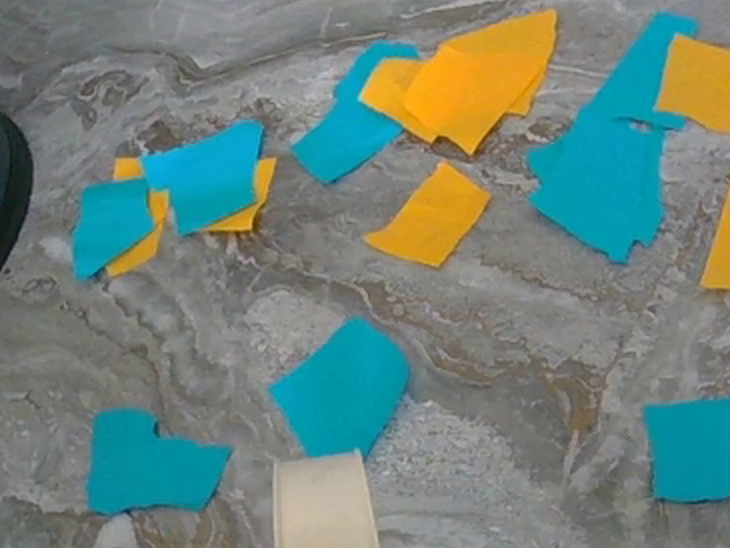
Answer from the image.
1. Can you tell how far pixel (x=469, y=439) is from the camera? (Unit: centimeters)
It's 30 centimeters away.
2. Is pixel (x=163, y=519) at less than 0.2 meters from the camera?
No
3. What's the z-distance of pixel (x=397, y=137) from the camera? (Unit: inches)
16 inches from the camera.
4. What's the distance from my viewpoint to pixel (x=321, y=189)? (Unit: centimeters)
Depth: 40 centimeters.
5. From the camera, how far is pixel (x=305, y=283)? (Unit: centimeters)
Around 37 centimeters.
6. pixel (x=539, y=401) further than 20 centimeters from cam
Yes
